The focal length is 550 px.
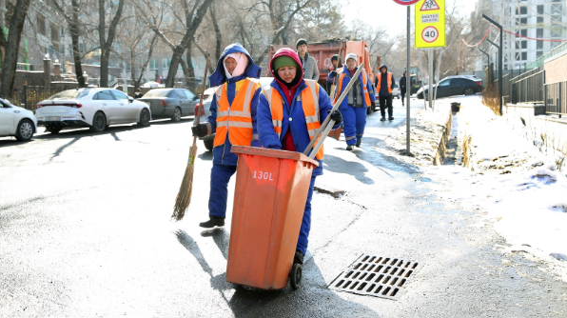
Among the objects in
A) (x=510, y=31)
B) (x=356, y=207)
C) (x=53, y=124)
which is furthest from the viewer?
(x=510, y=31)

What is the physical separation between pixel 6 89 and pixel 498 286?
76.5ft

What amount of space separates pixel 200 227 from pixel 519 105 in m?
19.5

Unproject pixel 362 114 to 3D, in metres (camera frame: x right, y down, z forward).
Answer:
(1.63, -0.91, 11.30)

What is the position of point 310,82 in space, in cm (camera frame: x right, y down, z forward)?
(21, -59, 424)

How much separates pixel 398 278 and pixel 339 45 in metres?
17.9

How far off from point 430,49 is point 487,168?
1297 cm

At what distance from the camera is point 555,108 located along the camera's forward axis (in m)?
16.1

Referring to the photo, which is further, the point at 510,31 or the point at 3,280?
the point at 510,31

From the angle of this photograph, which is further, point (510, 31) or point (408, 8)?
point (510, 31)

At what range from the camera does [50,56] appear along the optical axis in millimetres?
63937

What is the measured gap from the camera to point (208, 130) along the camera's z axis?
5293 millimetres

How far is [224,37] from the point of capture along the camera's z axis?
141 ft

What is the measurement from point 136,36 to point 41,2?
55.5 feet

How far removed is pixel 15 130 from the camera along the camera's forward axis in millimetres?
13594

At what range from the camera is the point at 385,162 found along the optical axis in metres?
9.48

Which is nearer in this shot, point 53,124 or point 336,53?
point 53,124

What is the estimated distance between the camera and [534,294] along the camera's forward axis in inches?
145

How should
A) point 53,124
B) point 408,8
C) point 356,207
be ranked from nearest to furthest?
point 356,207 → point 408,8 → point 53,124

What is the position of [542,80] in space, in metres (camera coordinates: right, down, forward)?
(9.11, -2.76, 19.31)

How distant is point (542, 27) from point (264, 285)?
83385 millimetres

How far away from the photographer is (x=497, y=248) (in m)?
4.71

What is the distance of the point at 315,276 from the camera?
13.6 feet
